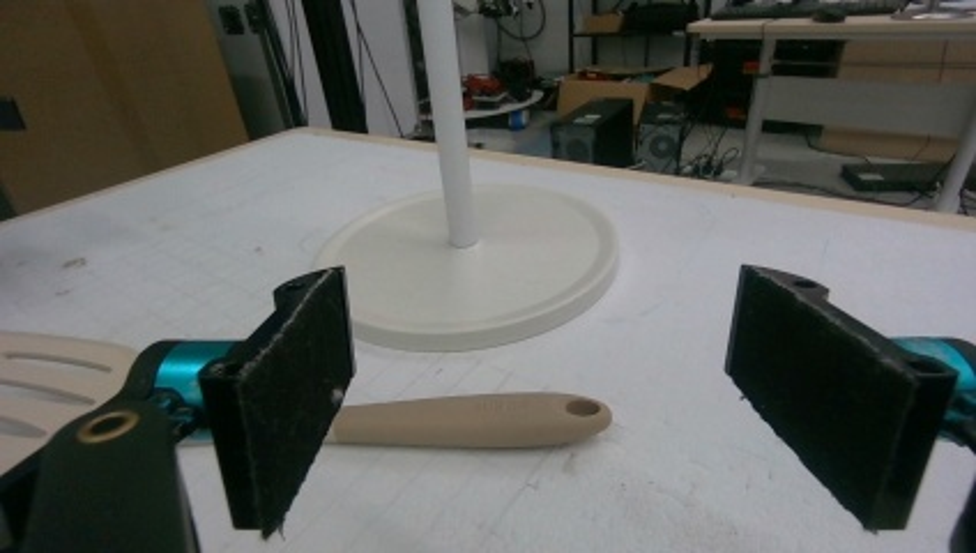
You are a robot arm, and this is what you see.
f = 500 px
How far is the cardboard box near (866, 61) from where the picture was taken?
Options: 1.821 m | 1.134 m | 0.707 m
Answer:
1.821 m
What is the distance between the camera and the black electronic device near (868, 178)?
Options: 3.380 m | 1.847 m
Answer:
1.847 m
